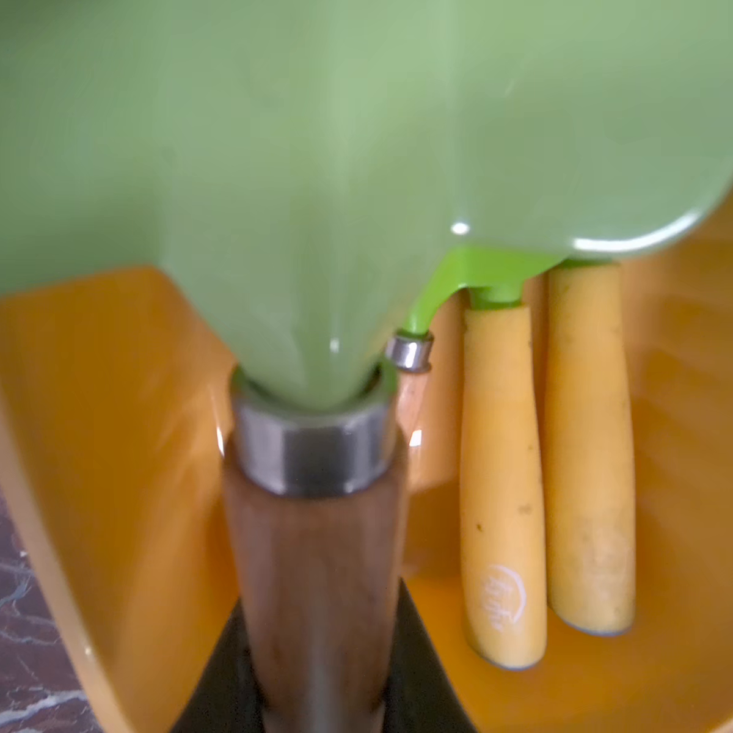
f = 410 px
The alignment correction needed for the yellow handle at (501, 497) in the tool frame is 47 mm right and 8 mm up.
Measured along the approach axis, the fingertips are short of the yellow handle at (501, 497) by 22 mm.
